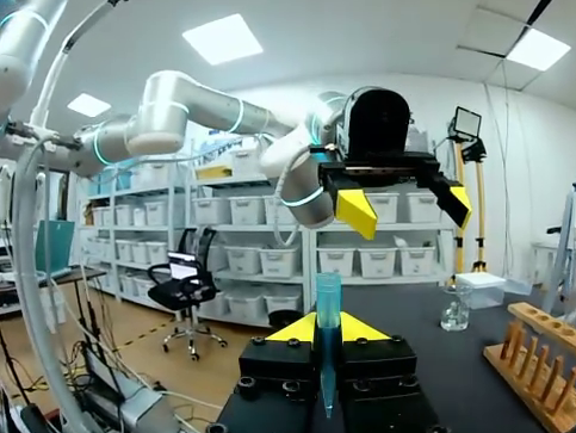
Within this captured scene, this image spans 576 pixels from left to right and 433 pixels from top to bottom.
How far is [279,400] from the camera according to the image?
6.3cm

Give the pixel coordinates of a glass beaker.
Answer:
[456,308]

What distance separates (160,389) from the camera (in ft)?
3.662

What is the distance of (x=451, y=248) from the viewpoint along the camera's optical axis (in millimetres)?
1940

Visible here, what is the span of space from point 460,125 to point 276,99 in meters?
1.956

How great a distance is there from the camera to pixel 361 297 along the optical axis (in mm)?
673

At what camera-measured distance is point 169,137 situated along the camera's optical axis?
0.465 meters

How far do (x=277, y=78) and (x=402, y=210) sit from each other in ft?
6.657

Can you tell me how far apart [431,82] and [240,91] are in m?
2.230

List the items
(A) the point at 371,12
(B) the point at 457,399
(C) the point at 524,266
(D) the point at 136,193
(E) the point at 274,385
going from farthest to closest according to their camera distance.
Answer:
1. (D) the point at 136,193
2. (C) the point at 524,266
3. (A) the point at 371,12
4. (B) the point at 457,399
5. (E) the point at 274,385

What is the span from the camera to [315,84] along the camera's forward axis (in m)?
2.530

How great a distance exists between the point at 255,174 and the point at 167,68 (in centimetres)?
172.0

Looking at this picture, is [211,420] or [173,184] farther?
[173,184]

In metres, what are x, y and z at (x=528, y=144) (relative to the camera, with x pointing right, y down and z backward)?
(2.704, -0.881, -1.801)

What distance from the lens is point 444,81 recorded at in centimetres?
212.8

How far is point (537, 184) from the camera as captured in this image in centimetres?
176.5

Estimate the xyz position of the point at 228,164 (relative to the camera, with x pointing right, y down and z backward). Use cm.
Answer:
(-56.3, -48.4, -227.3)

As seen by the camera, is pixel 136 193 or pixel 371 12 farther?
pixel 136 193
